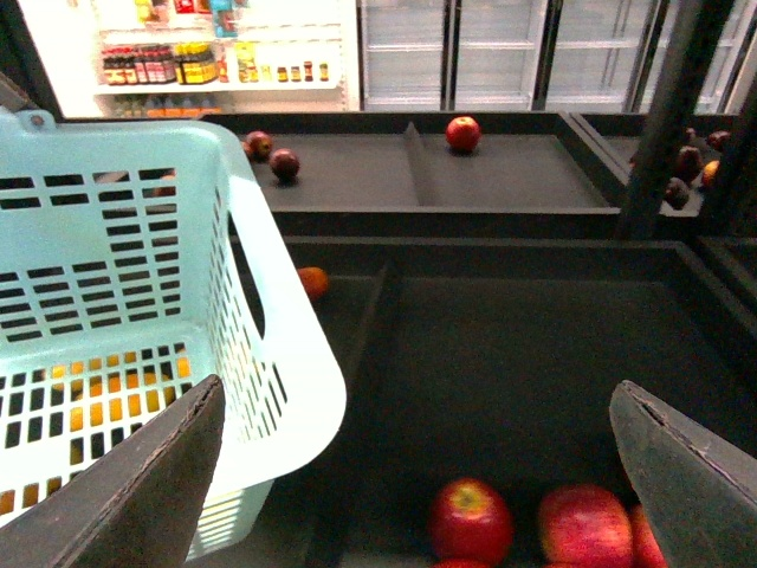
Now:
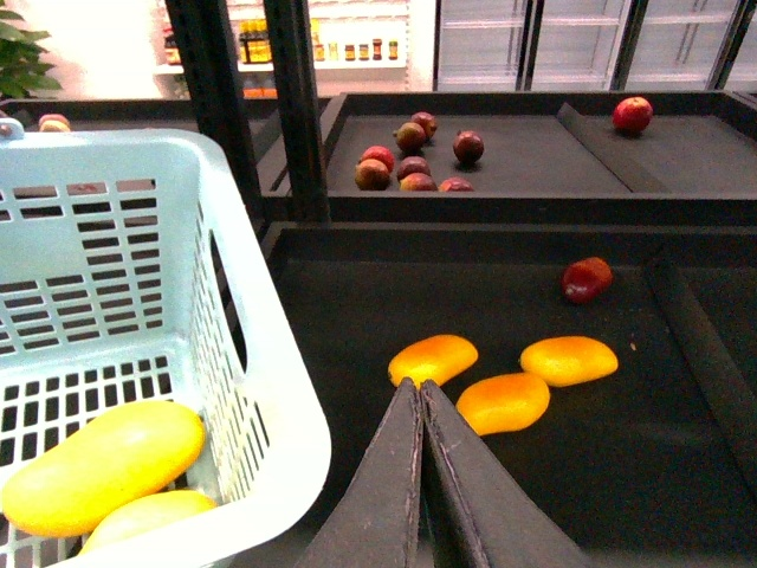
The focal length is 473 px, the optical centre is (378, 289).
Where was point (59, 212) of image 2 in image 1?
[86, 199]
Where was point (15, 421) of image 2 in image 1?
[43, 401]
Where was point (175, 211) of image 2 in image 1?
[193, 199]
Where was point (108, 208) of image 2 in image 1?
[131, 196]
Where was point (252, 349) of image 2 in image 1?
[269, 315]
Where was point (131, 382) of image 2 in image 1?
[151, 367]
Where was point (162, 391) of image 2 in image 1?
[180, 374]
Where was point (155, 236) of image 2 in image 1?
[174, 223]
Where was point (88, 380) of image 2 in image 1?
[110, 364]
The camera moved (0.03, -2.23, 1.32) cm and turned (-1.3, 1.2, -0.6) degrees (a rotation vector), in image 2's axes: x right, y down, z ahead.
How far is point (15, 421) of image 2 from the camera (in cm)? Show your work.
In image 1: (43, 401)
Lens distortion: small
Without the rotation = (43, 401) rotated by (1.3, -1.2, 0.6) degrees = (29, 388)
Parallax in y = 388 - 421 = -33 px
Pixels from centre = 388 - 289 = 99 px
Depth = (focal length × move down - pixels from centre × move ahead) / parallax = (473 × (-2.23) - 99 × 1.32) / (-33) = (-1054.79 - 130.68) / (-33) = -1185.47 / (-33) = 35.9 cm
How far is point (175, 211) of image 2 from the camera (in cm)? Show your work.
In image 1: (193, 199)
Lens distortion: small
Without the rotation = (193, 199) rotated by (1.3, -1.2, 0.6) degrees = (182, 185)
Parallax in y = 185 - 211 = -26 px
Pixels from centre = 185 - 289 = -104 px
Depth = (focal length × move down - pixels from centre × move ahead) / parallax = (473 × (-2.23) - (-104) × 1.32) / (-26) = (-1054.79 - (-137.28)) / (-26) = -917.51 / (-26) = 35.3 cm
